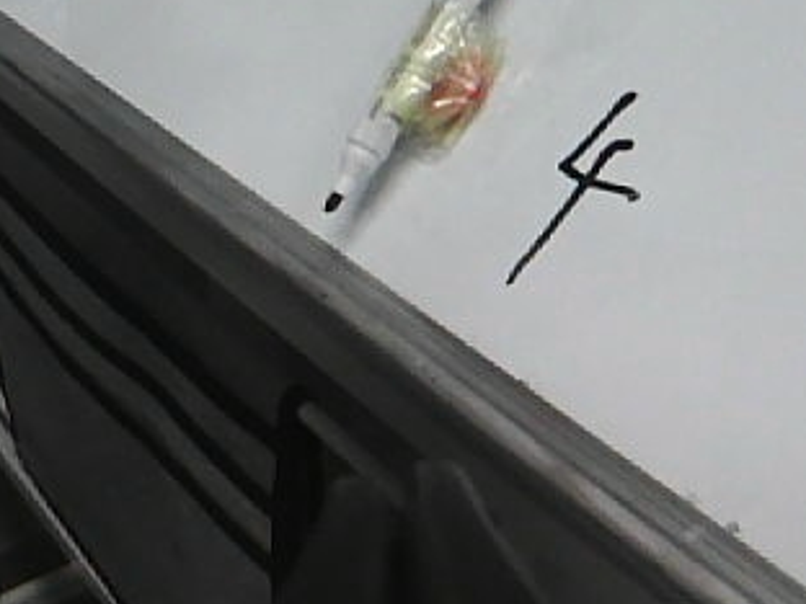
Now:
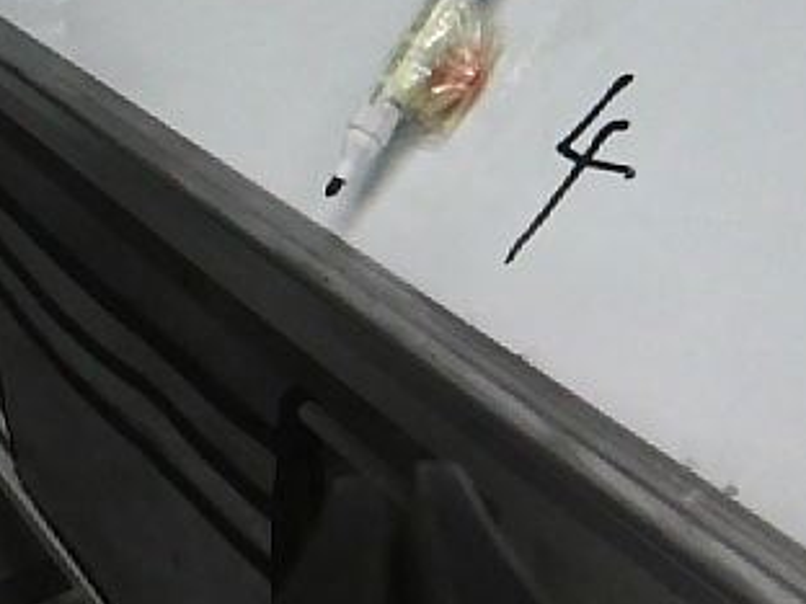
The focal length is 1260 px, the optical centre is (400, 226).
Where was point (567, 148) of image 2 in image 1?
[569, 167]
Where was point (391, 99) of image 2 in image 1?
[391, 114]
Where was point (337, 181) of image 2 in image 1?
[336, 197]
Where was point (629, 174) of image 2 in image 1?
[632, 196]
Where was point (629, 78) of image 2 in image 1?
[632, 96]
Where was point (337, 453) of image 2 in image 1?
[336, 455]
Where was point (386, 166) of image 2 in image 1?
[385, 180]
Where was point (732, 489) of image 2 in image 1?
[735, 526]
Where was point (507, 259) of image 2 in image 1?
[508, 280]
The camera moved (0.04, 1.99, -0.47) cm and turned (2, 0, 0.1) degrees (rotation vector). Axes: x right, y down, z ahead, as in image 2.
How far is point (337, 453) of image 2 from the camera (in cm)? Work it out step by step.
In image 1: (336, 455)
Lens distortion: small
Corrected for the turn = (336, 455) rotated by (-2, 0, -0.1) degrees = (336, 501)
Shift in y = 501 - 453 = 48 px
Pixels from centre = 501 - 226 = 275 px
Depth = (focal length × move down - pixels from centre × move ahead) / shift = (1260 × 1.99 - 275 × (-0.47)) / 48 = (2507.4 - (-129.25)) / 48 = 2636.65 / 48 = 54.9 cm
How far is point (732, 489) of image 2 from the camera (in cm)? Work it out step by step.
In image 1: (735, 526)
Lens distortion: small
Corrected for the turn = (735, 526) rotated by (-2, 0, -0.1) degrees = (739, 572)
Shift in y = 572 - 489 = 83 px
Pixels from centre = 572 - 226 = 346 px
Depth = (focal length × move down - pixels from centre × move ahead) / shift = (1260 × 1.99 - 346 × (-0.47)) / 83 = (2507.4 - (-162.62)) / 83 = 2670.02 / 83 = 32.2 cm
